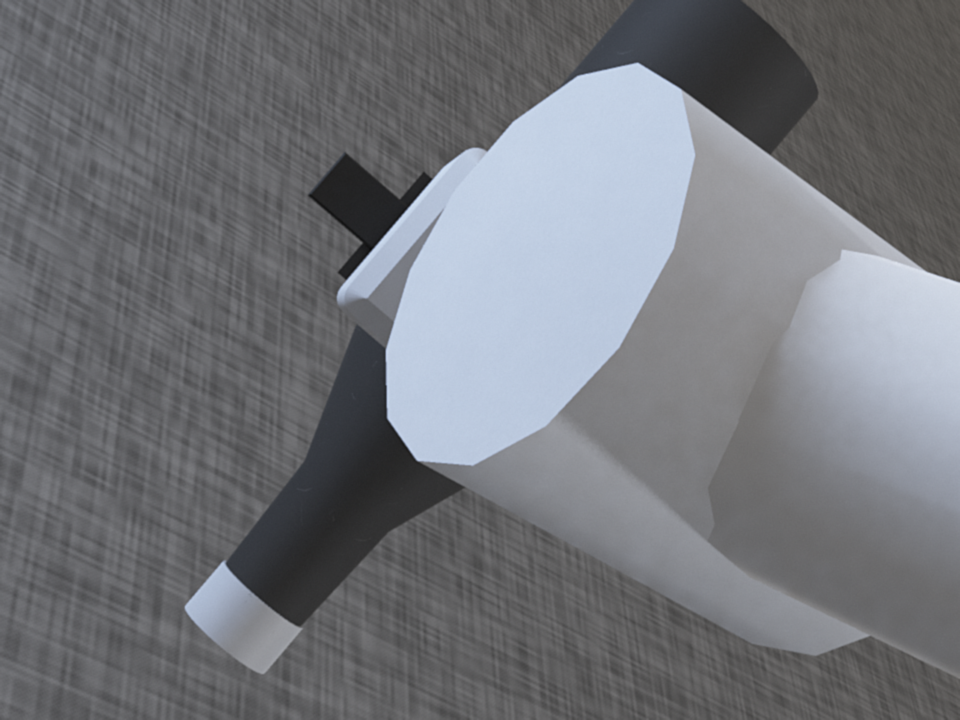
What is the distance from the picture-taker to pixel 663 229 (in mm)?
231

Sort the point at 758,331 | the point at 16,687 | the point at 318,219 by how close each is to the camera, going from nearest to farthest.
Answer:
the point at 758,331 → the point at 16,687 → the point at 318,219

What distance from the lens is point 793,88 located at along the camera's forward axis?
20.55 inches

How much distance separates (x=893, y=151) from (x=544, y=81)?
0.670m

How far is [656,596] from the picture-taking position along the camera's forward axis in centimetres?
112.3

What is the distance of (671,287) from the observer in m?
0.228

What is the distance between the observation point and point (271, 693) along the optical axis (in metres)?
0.843

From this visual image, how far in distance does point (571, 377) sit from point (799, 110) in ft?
1.046

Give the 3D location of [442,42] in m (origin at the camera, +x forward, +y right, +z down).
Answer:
(1.380, -0.028, -0.237)

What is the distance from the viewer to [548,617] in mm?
1031

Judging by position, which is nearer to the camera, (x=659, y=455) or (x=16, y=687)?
(x=659, y=455)

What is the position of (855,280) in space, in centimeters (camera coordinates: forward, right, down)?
(24.1, 4.9, -1.0)

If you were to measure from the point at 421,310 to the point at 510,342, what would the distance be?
27 mm

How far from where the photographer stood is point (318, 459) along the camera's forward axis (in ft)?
1.715

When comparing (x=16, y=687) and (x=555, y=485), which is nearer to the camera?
(x=555, y=485)

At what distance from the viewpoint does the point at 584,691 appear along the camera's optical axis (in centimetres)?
101.3

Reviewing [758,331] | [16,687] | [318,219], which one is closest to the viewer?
[758,331]

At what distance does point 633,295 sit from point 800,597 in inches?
1.97

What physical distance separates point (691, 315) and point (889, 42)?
6.965 feet

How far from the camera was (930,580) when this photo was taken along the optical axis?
0.221m

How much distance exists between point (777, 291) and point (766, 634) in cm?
6.0

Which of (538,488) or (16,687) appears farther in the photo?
(16,687)

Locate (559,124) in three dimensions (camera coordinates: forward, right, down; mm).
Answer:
(264, 11, -34)
